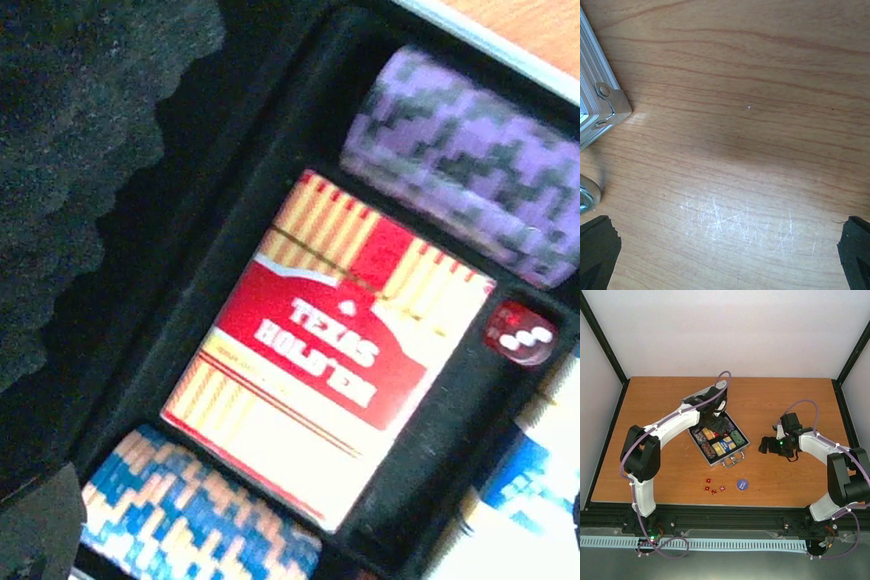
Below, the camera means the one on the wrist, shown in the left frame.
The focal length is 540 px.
[request] How far does the camera sit from the card box at column 331, row 346?
Options: 31.5 cm | 8.5 cm | 16.3 cm
[reply] 16.3 cm
[request] Answer this for the image: pixel column 351, row 284 closer to the camera than the chip stacks at column 483, row 158?
Options: Yes | No
[reply] No
[request] Taking 9 cm as the threshold, is pixel column 225, row 575 beyond it from the camera?
Options: Yes | No
[reply] Yes
[request] What's the depth of pixel column 504, row 89 in this frame?
Options: 15.4 cm | 8.0 cm
[reply] 15.4 cm
[request] depth from camera for pixel column 402, row 233
Options: 24.6 cm | 15.9 cm
[reply] 15.9 cm
[request] depth of pixel column 335, row 460
Options: 16.4 cm | 24.4 cm
[reply] 16.4 cm
[request] How far does pixel column 170, row 455 lie from the point of view of this shot?
Options: 3.9 cm | 35.5 cm | 8.1 cm | 17.0 cm
[reply] 17.0 cm
